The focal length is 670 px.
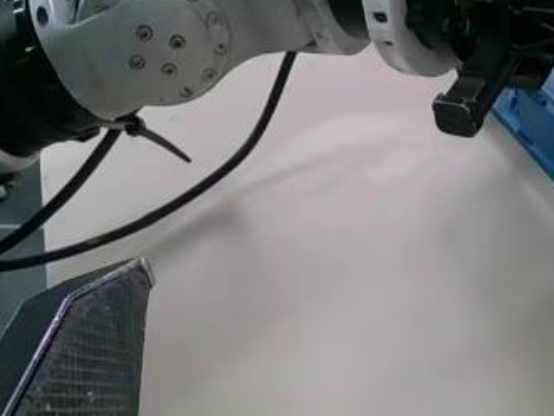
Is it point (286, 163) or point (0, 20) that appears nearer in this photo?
point (0, 20)

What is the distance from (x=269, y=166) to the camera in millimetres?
320

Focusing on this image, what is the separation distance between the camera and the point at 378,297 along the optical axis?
0.854 feet

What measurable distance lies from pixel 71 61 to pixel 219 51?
51 millimetres

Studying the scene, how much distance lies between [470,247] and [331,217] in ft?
0.20

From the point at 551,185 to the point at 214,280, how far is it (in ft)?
0.49

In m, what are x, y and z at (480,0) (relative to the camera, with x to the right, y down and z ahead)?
(0.053, -0.054, 0.172)

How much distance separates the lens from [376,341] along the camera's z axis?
24.8cm

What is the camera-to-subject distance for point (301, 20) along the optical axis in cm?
21.4

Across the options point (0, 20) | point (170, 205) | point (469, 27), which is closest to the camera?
point (469, 27)

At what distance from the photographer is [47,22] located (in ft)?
0.75

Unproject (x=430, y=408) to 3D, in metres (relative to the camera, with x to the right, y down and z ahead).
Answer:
(0.054, 0.070, 0.227)

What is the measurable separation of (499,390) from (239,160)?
0.16 meters

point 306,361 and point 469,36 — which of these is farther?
point 306,361

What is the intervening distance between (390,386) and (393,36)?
124mm

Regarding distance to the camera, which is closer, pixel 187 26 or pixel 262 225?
pixel 187 26

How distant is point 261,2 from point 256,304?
0.12 metres

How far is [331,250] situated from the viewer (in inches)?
11.06

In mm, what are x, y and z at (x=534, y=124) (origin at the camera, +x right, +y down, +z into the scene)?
(104, -33, 263)

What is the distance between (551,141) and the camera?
0.842 ft

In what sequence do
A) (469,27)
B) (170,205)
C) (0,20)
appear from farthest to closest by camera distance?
1. (170,205)
2. (0,20)
3. (469,27)

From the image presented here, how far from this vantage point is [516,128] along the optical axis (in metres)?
0.28

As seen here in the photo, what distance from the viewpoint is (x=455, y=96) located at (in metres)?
0.17
